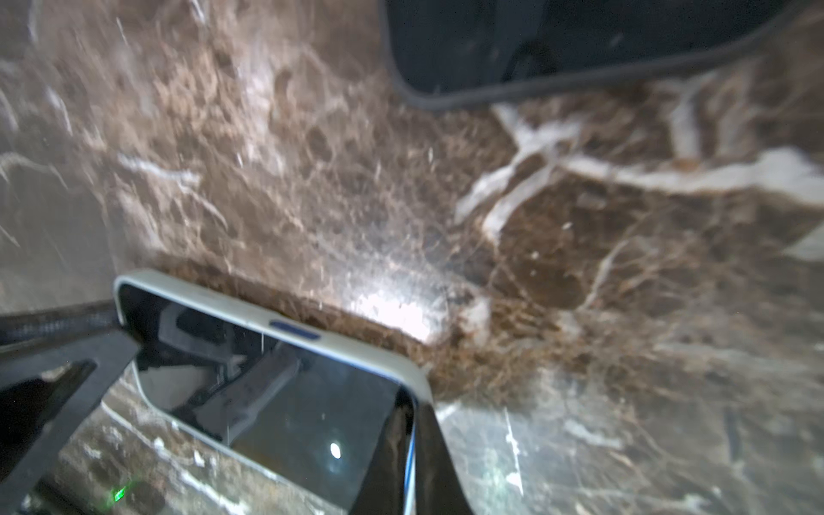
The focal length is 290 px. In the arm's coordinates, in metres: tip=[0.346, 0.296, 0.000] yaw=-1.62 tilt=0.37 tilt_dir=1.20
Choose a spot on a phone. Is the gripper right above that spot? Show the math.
Phone: pixel (284, 392)
Spot straight below the gripper: (419, 393)
Offset right in the picture ≈ -0.051 m
Offset up in the picture ≈ -0.006 m
Picture right, in the arm's axes = (cos(yaw), sin(yaw)) = (cos(-1.62), sin(-1.62)) = (-0.049, -0.999)
Picture up, in the arm's axes = (-sin(yaw), cos(yaw)) = (0.999, -0.049)
Move = offset right · picture right + offset up · picture up = -0.051 · (-0.049, -0.999) + (-0.006) · (0.999, -0.049) = (-0.003, 0.051) m
Goal = tip + move = (0.346, 0.296) + (-0.003, 0.051) = (0.343, 0.347) m
Length of the move = √((-0.003)² + 0.051²) = 0.051 m
Lined up (within 0.02 m)? 0.051 ≥ 0.02, so no
